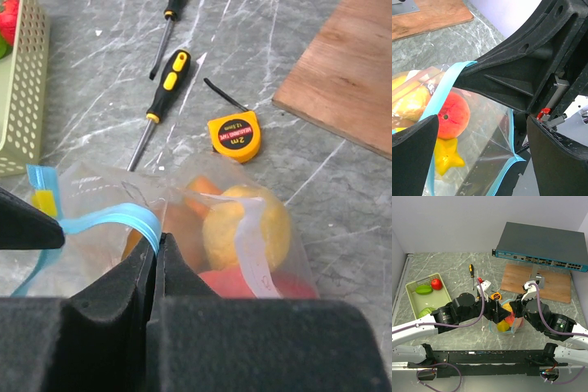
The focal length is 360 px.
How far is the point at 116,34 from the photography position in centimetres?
52.2

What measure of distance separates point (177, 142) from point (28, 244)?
0.306 m

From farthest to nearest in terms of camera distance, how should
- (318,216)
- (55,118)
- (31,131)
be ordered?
(55,118)
(31,131)
(318,216)

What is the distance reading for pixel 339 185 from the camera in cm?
39.1

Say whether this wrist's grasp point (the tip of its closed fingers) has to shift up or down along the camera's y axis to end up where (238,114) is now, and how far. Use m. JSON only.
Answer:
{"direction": "up", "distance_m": 0.113}

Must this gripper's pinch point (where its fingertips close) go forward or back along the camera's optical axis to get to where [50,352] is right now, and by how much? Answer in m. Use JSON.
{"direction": "back", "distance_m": 0.118}

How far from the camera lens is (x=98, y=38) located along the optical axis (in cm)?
52.5

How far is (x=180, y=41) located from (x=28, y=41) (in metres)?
0.209

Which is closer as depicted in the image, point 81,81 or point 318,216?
point 318,216

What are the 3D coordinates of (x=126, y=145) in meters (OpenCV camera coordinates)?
(-0.091, -0.066, 0.456)

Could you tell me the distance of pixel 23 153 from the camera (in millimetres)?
434

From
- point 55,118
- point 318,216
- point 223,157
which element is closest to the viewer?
point 318,216

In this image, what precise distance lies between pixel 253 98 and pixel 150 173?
0.157 meters

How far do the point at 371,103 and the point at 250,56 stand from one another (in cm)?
15.9

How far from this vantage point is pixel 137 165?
17.46 inches

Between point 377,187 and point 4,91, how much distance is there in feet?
1.730

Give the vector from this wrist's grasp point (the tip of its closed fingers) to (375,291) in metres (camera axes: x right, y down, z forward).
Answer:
(0.188, 0.074, 0.204)

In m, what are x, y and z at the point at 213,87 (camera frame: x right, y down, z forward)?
(0.022, -0.139, 0.457)

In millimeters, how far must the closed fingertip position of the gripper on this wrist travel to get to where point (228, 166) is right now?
277

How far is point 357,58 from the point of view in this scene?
0.422m

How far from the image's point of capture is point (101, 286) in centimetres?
8.5

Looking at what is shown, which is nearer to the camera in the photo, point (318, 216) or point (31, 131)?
point (318, 216)

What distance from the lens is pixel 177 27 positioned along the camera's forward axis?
0.503m

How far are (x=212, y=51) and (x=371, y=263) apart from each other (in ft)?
1.060

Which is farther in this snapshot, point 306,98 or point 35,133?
point 35,133

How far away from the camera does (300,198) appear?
394mm

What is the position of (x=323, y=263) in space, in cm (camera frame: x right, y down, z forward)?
(12.8, 6.8, 36.8)
